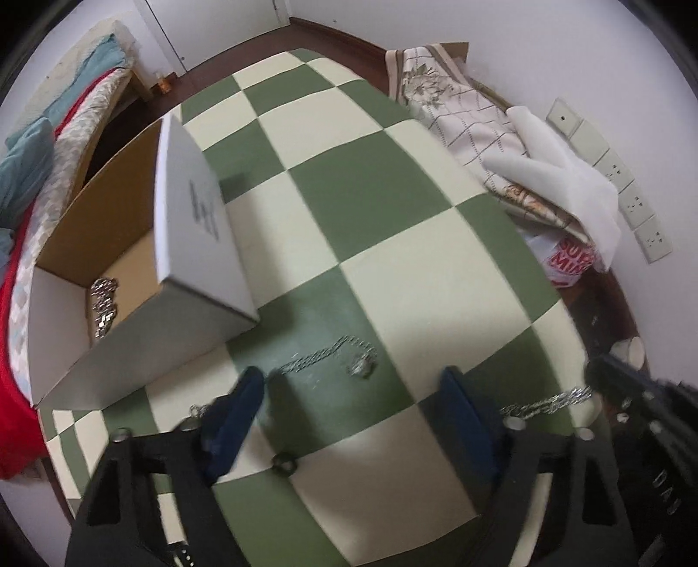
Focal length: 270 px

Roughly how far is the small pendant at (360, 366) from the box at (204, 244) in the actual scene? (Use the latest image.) 0.091 metres
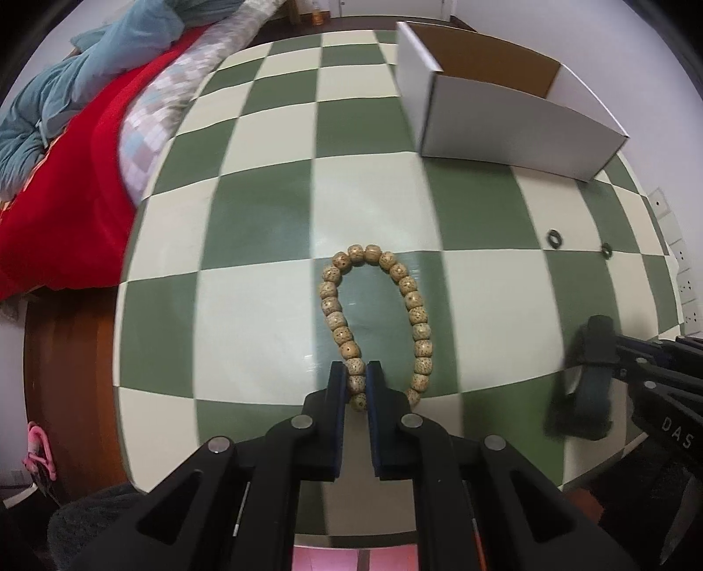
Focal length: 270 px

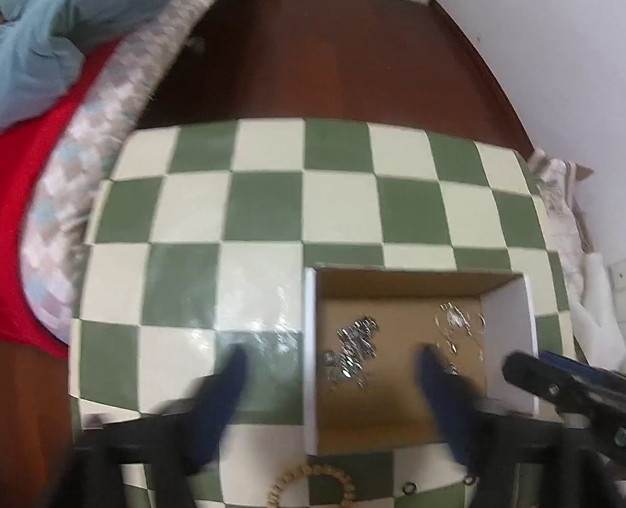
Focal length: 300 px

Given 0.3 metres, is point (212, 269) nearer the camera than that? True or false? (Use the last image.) true
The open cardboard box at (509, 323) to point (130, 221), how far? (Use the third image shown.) 0.378 metres
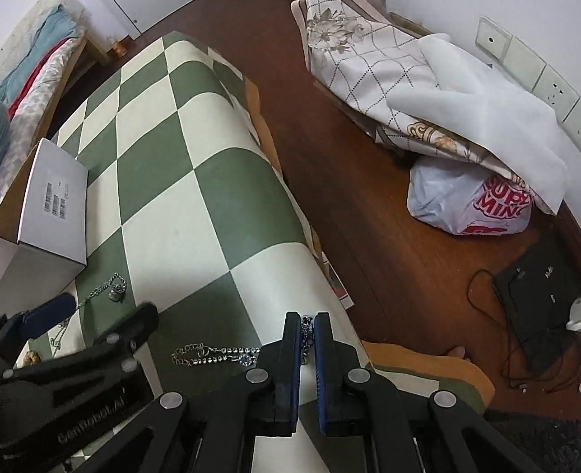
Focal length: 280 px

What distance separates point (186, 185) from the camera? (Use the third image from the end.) 0.175 metres
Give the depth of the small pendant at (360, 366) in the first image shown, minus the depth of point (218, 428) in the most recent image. 0.070 metres
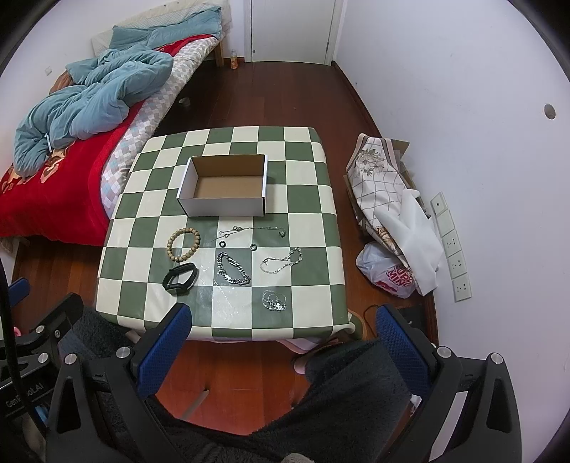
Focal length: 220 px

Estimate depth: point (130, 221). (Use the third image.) 0.269 metres
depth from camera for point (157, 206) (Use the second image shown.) 0.172 metres
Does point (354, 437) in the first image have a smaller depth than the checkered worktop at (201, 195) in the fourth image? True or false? true
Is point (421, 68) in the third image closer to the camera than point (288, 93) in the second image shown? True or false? false
